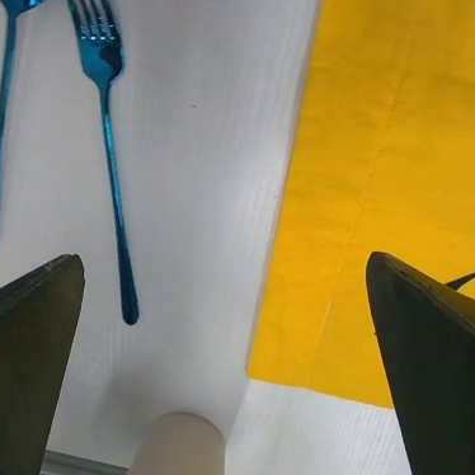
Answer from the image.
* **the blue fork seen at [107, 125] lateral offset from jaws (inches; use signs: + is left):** 2.5
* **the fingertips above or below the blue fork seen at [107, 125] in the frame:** below
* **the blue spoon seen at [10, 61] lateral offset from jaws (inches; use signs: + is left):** 4.5
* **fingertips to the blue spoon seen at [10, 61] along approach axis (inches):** 5.7
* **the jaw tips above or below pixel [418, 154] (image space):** below
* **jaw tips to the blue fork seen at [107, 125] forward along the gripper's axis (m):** 0.124
